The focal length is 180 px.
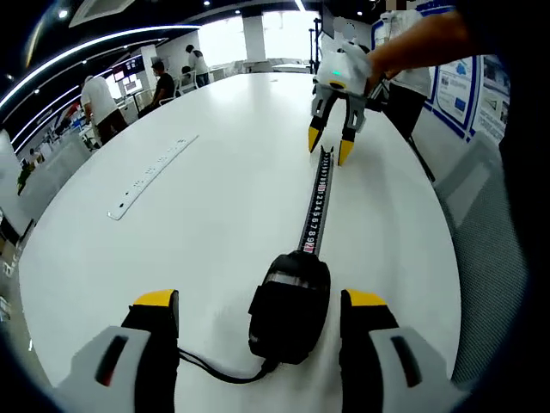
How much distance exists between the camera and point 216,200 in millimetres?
267

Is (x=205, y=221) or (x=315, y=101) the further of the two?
(x=315, y=101)

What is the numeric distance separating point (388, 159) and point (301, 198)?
0.848 ft

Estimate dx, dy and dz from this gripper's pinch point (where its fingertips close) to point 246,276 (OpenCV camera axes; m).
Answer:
(-0.027, 0.014, 0.071)

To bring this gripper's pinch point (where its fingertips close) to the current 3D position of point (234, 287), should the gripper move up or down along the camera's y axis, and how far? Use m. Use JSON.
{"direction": "down", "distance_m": 0.025}

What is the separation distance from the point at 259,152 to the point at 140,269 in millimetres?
297

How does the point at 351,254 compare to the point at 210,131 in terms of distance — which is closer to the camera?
the point at 351,254

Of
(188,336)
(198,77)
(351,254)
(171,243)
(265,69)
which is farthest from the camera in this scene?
(265,69)

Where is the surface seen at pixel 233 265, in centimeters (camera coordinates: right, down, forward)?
(-3.9, 6.3, 19.6)

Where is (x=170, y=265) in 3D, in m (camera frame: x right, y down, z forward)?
(-0.121, 0.070, 0.196)

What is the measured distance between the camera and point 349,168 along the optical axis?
0.31m

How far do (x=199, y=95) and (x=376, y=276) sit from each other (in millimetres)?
1178

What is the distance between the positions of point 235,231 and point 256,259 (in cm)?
4.8

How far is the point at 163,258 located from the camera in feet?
0.66

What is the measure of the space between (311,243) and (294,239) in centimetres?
2.2

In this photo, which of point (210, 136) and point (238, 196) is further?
point (210, 136)

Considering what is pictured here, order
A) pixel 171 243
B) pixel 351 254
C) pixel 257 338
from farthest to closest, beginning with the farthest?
pixel 171 243, pixel 351 254, pixel 257 338

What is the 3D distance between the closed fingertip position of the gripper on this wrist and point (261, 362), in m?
0.09

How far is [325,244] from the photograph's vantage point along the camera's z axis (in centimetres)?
20.8

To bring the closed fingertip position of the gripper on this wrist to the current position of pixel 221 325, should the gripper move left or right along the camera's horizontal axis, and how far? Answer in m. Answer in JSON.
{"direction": "left", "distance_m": 0.050}

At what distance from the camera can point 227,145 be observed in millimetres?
381

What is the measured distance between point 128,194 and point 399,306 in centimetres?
48.7

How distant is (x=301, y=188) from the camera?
0.903ft

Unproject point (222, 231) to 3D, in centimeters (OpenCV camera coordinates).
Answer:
(-5.9, 2.9, 22.8)

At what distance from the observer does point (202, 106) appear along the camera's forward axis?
0.67m

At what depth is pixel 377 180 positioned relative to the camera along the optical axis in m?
0.28

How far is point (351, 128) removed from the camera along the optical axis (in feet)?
0.86
